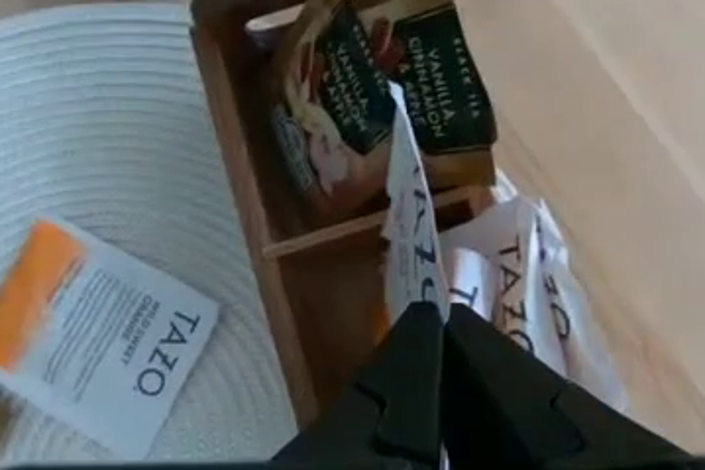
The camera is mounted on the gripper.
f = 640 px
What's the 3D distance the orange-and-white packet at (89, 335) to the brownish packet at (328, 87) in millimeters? 133 mm
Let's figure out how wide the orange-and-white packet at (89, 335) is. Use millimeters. 81 mm
